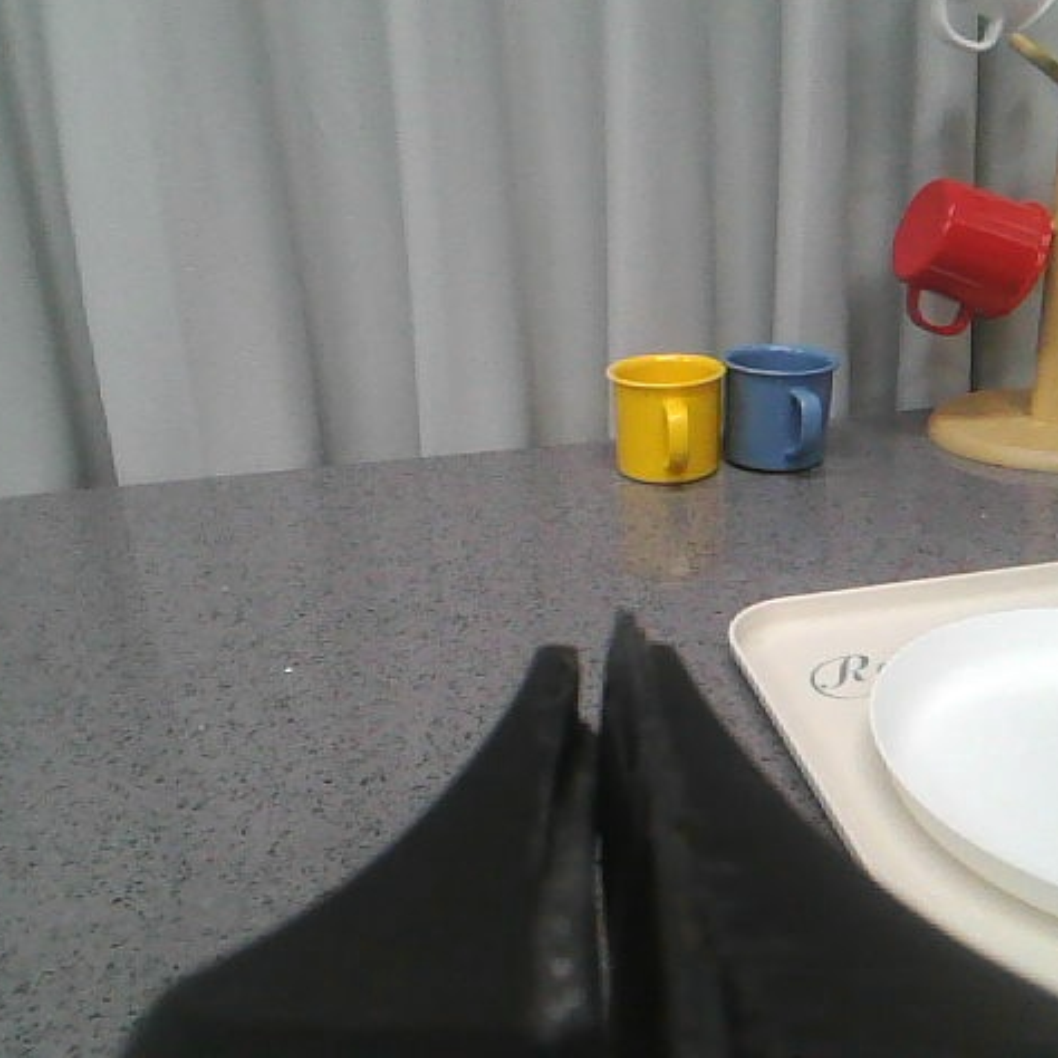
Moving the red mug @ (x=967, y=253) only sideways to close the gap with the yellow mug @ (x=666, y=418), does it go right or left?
left

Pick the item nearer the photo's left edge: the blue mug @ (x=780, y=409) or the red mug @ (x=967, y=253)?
the blue mug

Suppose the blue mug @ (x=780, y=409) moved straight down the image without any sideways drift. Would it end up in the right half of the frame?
yes

